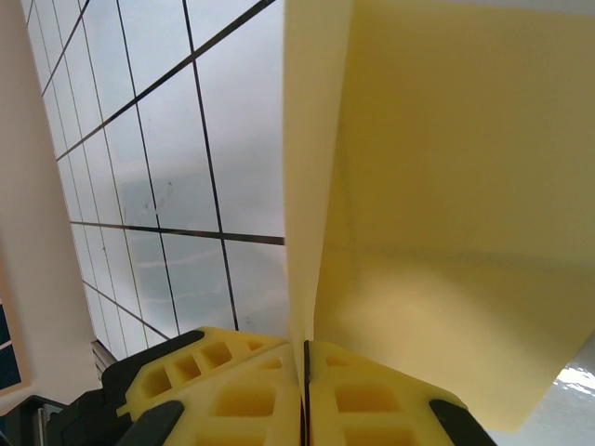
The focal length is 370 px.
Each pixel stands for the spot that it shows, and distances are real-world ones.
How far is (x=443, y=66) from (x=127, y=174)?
0.964 feet

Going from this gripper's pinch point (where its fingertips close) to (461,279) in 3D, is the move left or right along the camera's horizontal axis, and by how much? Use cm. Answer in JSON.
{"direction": "right", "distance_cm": 4.6}

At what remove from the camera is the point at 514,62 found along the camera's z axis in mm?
87

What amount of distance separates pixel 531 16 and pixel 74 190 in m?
0.57

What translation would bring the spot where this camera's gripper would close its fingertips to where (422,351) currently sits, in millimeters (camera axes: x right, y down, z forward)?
(40, 7, 29)

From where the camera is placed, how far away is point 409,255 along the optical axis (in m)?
0.12

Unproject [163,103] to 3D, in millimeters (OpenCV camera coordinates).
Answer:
(-88, -81, 240)

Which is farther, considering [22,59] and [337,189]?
[22,59]

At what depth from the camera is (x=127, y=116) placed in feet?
0.97

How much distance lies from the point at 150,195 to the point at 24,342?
1.645ft

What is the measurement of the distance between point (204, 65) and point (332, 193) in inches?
4.26

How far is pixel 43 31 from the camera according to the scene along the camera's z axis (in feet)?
1.55

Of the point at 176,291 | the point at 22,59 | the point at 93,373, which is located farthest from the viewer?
the point at 93,373

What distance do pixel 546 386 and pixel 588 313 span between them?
0.02 metres

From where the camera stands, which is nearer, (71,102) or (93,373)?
(71,102)

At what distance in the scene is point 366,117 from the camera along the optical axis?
0.398 feet

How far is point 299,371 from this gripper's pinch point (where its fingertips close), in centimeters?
2.1

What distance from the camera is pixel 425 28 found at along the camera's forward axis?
0.10 metres

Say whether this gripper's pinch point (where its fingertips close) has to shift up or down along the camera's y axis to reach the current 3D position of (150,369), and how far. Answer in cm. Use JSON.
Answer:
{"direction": "down", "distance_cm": 1.9}

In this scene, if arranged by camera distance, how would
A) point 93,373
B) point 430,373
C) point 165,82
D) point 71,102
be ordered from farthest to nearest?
1. point 93,373
2. point 71,102
3. point 165,82
4. point 430,373

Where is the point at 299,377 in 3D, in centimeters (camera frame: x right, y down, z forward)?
(0.0, 2.9, 7.0)

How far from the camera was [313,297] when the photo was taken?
0.16 meters

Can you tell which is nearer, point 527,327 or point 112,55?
point 527,327

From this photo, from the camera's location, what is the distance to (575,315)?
87 millimetres

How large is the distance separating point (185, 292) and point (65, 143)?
1.214 feet

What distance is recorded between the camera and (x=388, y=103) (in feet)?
0.38

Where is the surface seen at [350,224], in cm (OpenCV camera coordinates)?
(2.0, -0.1, 13.6)
